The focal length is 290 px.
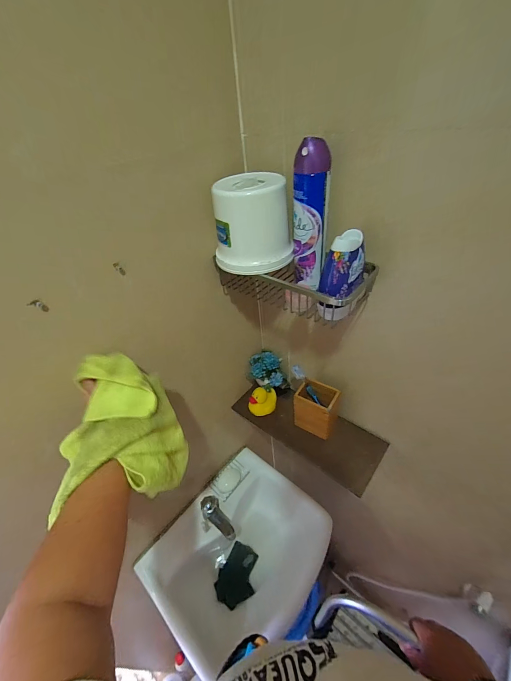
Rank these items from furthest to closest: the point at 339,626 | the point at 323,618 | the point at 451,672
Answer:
the point at 339,626 → the point at 323,618 → the point at 451,672

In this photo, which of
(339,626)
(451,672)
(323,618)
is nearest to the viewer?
(451,672)

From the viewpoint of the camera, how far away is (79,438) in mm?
391

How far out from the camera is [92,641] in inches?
9.99

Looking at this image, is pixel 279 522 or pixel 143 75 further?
pixel 279 522

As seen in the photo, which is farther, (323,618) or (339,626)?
(339,626)

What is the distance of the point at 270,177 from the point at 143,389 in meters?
0.371

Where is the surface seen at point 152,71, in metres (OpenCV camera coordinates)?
(-0.153, -0.397, 0.428)

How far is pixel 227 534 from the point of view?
0.717 metres

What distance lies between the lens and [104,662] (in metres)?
0.249

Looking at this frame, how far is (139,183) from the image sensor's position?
49.4 cm

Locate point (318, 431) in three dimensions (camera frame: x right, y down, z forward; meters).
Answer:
(0.149, 0.219, 0.680)

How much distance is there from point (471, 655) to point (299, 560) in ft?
1.417

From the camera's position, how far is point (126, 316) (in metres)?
0.557

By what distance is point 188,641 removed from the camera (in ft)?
2.005

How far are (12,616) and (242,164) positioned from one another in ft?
2.096

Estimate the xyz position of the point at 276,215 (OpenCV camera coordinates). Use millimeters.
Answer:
(33, -197, 456)

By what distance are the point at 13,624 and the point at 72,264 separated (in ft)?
1.431

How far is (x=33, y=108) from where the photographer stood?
0.371 m

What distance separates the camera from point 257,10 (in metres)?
0.385

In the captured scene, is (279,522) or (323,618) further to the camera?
(279,522)

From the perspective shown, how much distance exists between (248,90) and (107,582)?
26.14 inches

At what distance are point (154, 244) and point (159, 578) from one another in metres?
0.768
